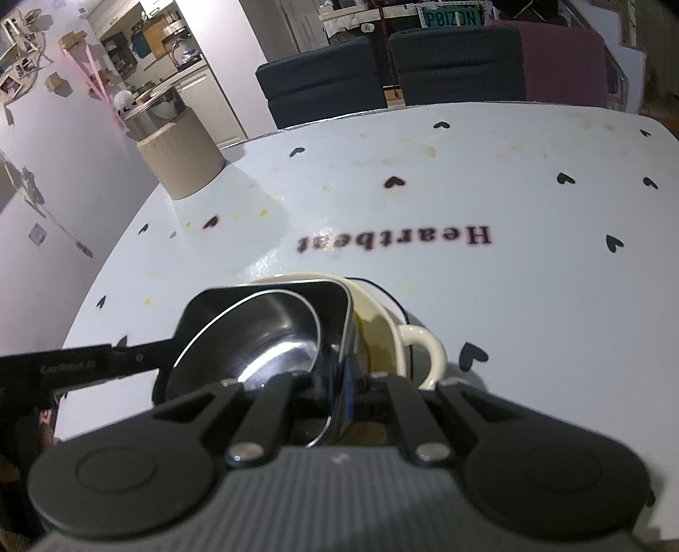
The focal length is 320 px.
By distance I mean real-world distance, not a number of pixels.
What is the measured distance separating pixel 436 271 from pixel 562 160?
0.28 metres

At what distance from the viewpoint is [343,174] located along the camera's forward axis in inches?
17.68

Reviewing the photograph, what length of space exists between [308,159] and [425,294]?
0.34m

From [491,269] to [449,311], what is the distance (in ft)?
0.21

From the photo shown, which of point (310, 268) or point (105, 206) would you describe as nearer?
point (310, 268)

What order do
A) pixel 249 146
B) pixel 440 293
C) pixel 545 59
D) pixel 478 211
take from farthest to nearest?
pixel 545 59 → pixel 249 146 → pixel 478 211 → pixel 440 293

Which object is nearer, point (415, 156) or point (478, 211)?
point (478, 211)

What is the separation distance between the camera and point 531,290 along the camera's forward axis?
26.1 centimetres

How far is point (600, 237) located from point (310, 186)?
15.71 inches

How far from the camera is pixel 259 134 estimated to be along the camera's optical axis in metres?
2.20

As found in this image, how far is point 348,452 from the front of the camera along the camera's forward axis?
5.7 centimetres

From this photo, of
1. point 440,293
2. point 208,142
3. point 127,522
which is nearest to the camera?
point 127,522

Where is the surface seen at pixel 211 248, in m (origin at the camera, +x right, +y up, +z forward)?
(-0.195, 0.064, 0.442)

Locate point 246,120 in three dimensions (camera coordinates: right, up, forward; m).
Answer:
(-0.733, 1.304, 2.096)

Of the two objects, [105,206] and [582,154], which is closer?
[582,154]

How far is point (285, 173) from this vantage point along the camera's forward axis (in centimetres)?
50.1

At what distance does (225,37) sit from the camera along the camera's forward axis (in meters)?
1.50

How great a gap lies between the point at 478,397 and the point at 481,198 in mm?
327

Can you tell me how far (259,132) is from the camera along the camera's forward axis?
218.1 cm

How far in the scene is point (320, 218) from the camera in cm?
40.3

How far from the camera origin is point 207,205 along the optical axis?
52.3 centimetres

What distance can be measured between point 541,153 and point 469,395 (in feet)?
1.46

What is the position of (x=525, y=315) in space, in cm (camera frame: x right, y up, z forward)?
(16.4, -2.2, 25.0)
